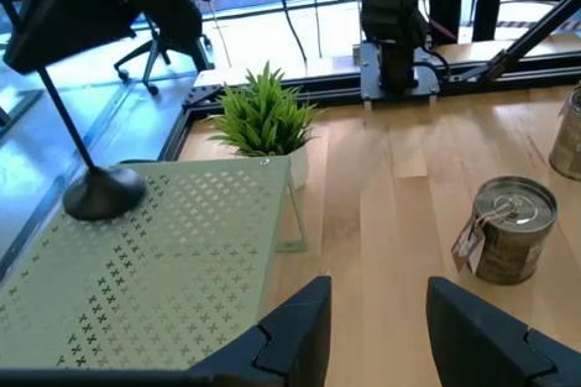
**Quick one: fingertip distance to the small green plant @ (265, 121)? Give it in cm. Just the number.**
39.1

